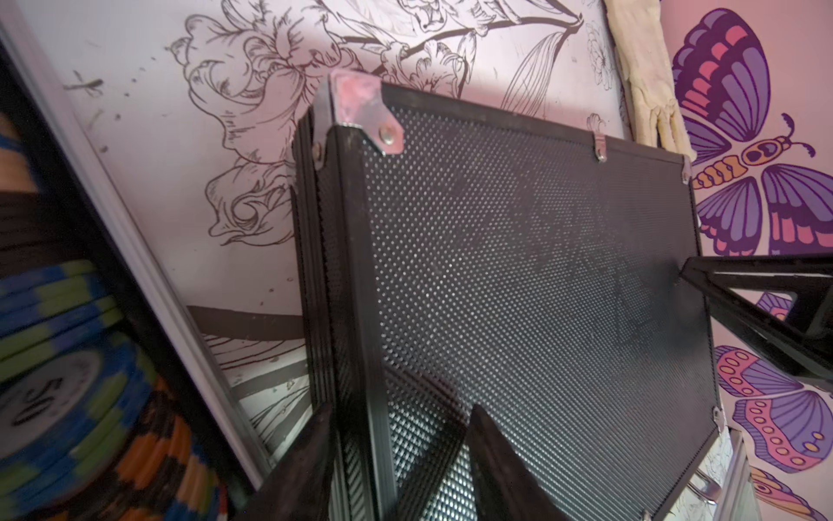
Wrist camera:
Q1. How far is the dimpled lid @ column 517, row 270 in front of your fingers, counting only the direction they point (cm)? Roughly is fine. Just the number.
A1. 4

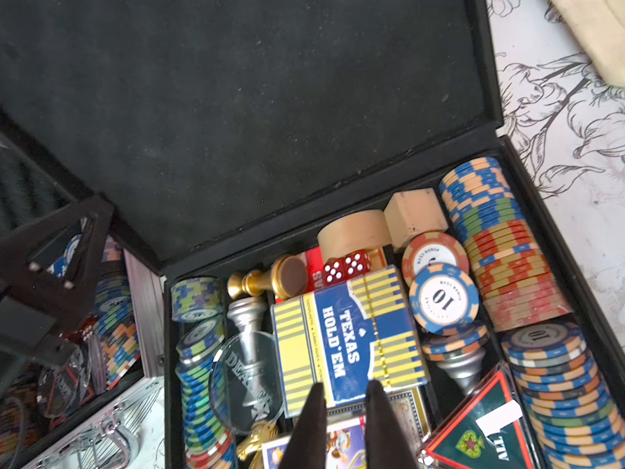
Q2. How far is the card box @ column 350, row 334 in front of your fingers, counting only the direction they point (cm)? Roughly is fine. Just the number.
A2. 8

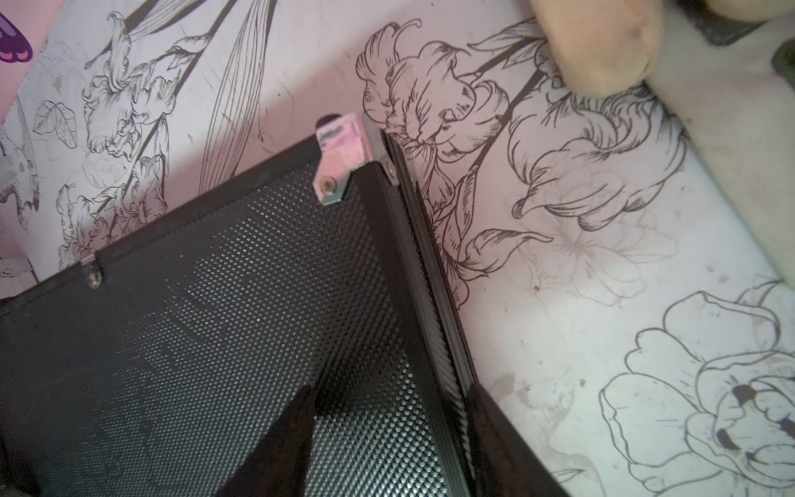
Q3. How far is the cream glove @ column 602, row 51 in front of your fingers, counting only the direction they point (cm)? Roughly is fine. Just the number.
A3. 6

